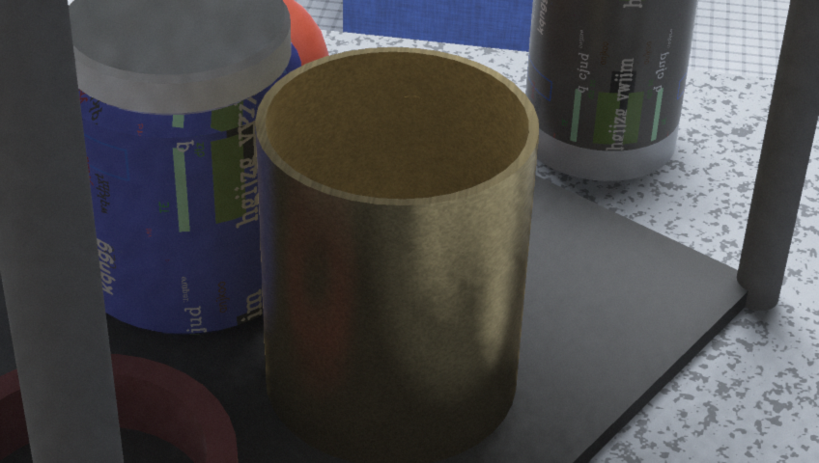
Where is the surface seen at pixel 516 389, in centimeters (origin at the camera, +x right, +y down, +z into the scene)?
(3.6, 5.4, 54.3)

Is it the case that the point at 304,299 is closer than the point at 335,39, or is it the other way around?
the point at 304,299

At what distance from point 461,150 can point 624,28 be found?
11.4 centimetres

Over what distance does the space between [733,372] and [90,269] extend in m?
0.339

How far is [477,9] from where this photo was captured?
1.797m

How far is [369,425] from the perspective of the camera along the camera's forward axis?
1.647ft

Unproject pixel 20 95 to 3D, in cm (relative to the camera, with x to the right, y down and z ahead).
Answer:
(-6.0, -2.1, 24.5)

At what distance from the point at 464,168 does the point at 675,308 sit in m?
0.103

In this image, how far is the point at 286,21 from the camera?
0.522 m

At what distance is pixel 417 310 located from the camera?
1.551ft

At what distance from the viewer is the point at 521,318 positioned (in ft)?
1.697

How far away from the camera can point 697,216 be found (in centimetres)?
63.6

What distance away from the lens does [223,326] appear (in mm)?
554

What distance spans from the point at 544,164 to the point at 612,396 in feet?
0.484

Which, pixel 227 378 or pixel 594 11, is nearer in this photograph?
pixel 227 378

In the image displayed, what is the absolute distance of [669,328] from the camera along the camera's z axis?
0.569m

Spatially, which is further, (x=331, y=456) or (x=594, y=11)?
(x=594, y=11)
